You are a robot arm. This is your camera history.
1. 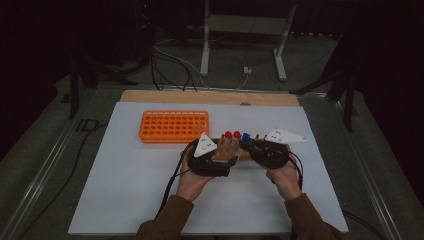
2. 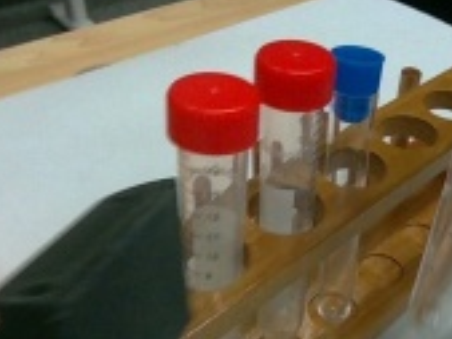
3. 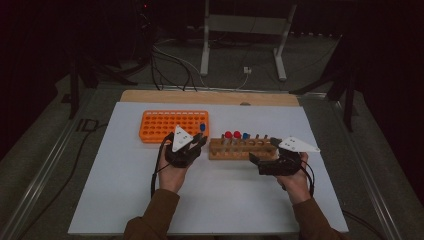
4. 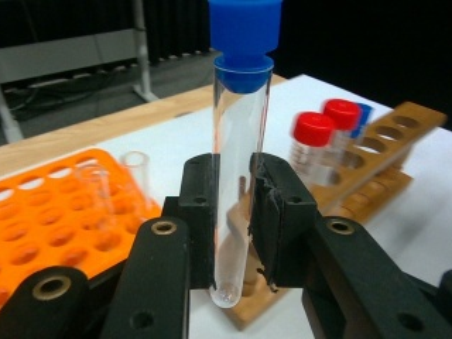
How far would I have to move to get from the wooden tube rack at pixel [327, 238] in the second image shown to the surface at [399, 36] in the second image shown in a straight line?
Straight line: 340 mm.
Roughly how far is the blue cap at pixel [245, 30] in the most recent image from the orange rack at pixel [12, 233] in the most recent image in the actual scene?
It's about 212 mm.
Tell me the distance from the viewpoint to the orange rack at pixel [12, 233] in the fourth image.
Approximately 193 mm.
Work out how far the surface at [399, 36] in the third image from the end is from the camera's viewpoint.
456 mm or so.
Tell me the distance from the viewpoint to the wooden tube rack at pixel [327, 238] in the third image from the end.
It's about 162 mm away.
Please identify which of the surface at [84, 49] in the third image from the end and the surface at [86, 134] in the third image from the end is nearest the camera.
It looks like the surface at [86, 134] in the third image from the end is nearer.
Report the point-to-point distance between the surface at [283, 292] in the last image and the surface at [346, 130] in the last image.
They're about 121 mm apart.
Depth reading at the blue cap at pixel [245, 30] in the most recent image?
54 mm from the camera.
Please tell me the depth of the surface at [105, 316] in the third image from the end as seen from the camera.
The surface at [105, 316] in the third image from the end sits about 74 mm away.
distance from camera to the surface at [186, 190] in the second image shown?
I'd say 143 mm.
